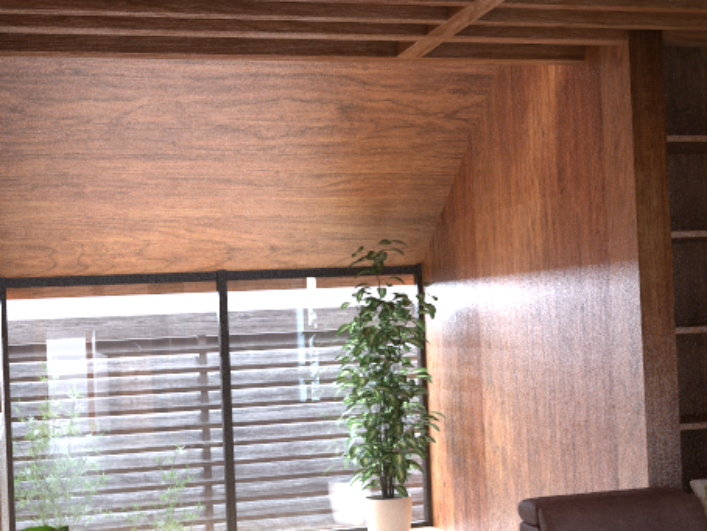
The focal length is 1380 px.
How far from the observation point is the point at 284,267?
801 centimetres

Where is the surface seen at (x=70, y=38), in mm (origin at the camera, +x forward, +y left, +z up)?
(5280, 1048, 846)

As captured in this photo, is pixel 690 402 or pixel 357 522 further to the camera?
pixel 357 522

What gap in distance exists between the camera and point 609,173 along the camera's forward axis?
5539 mm

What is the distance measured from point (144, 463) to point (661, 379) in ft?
11.5

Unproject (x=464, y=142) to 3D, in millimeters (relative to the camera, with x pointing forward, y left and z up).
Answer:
(7272, -589, 648)

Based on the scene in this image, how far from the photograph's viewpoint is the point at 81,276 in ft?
25.5

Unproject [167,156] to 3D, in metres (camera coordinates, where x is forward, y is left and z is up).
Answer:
(7.00, 0.92, 0.54)

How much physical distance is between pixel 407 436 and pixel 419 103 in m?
1.83

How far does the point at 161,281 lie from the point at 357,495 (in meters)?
1.69

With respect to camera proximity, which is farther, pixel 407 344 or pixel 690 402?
pixel 407 344

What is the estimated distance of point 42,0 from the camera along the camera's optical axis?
458 cm

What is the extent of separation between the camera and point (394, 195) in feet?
24.9

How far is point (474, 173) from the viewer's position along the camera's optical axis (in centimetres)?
721

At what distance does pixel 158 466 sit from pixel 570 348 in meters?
2.85

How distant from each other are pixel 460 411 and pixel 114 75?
2.62 m

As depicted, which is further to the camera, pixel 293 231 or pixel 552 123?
pixel 293 231

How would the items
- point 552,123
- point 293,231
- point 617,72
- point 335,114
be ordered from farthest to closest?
point 293,231 > point 335,114 > point 552,123 > point 617,72

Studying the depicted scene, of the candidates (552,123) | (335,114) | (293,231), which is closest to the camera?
(552,123)

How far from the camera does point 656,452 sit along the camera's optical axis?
5.28 meters

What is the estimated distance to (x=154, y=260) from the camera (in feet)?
25.4

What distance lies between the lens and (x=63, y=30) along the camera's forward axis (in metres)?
4.90

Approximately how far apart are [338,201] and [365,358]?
872 mm
